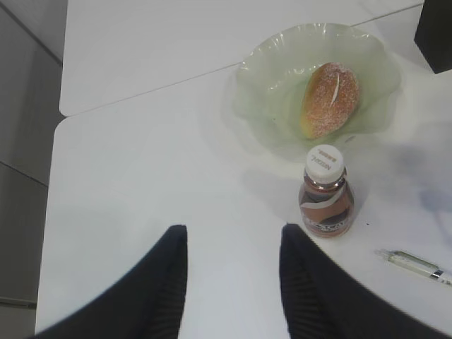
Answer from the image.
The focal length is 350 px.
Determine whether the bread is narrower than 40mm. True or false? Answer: false
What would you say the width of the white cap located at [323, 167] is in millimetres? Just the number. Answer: 30
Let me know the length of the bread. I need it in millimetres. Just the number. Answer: 102
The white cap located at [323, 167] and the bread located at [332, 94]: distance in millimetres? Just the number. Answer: 181
